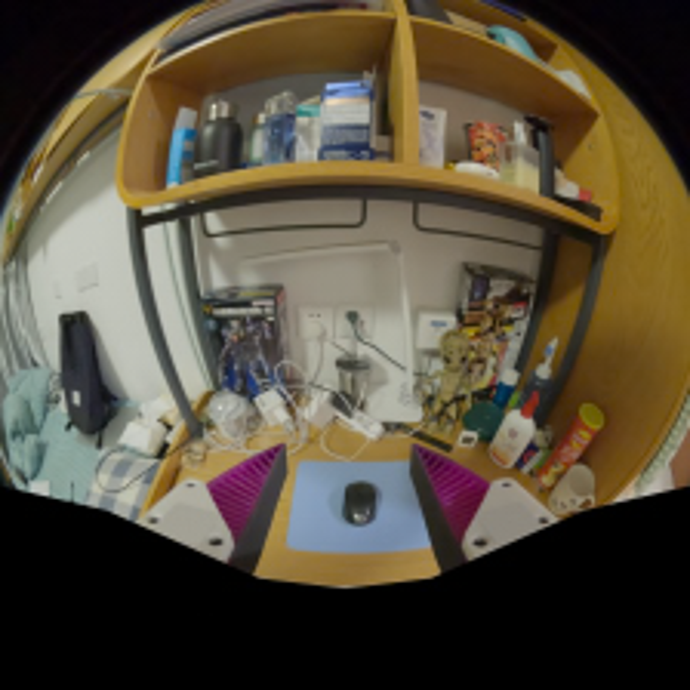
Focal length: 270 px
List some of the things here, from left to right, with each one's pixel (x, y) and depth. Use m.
- black bottle: [220, 143]; 0.256 m
- light blue bottle: [281, 149]; 0.284 m
- blue mouse pad: [315, 525]; 0.414 m
- black computer mouse: [358, 506]; 0.406 m
- white power strip: [365, 423]; 0.594 m
- gold robot figurine: [451, 398]; 0.594 m

